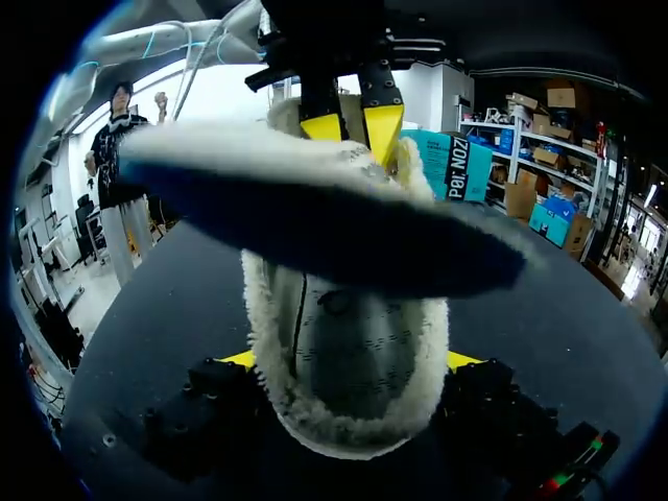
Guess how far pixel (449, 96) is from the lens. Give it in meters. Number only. 2.504
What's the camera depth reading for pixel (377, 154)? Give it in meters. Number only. 0.091
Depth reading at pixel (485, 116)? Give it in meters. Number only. 2.222
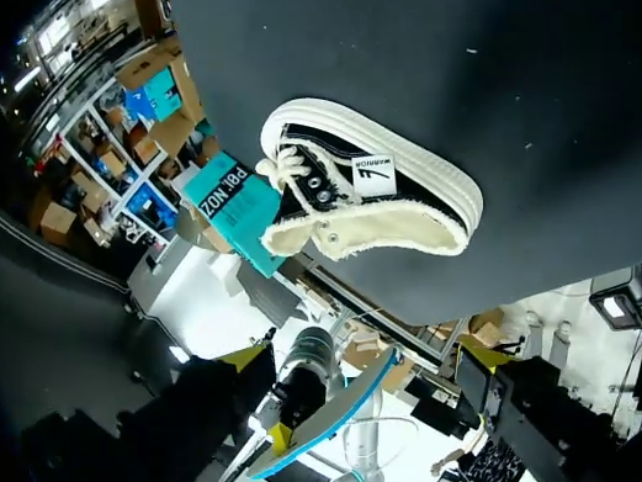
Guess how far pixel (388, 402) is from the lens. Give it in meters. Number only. 2.645
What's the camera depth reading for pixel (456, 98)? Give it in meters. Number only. 0.142
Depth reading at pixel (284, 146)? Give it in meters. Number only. 0.253
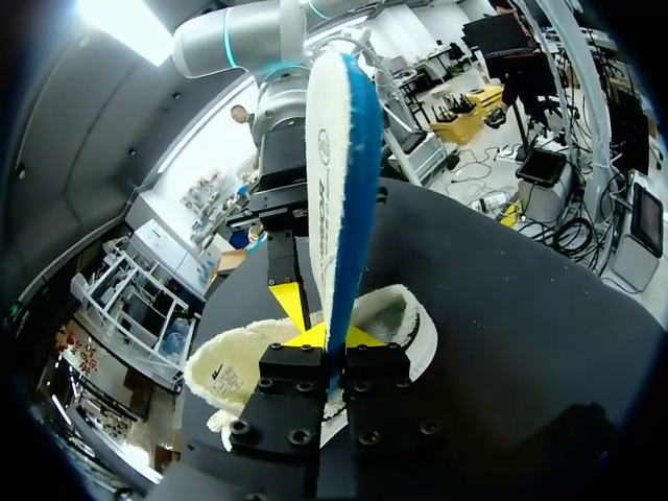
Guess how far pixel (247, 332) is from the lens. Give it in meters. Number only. 0.155
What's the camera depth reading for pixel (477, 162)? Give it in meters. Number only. 1.413
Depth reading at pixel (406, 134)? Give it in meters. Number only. 1.669
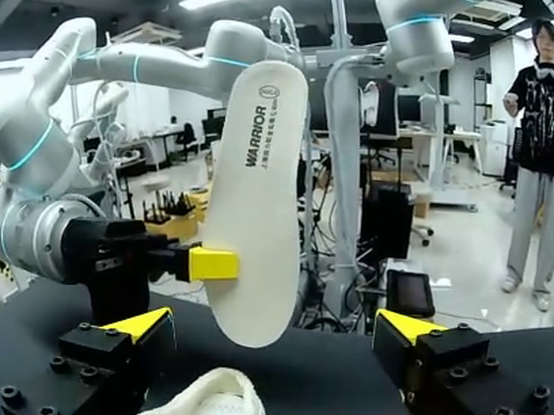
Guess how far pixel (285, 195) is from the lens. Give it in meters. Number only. 0.224
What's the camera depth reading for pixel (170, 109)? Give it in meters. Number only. 6.144
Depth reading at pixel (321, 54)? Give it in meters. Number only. 0.890
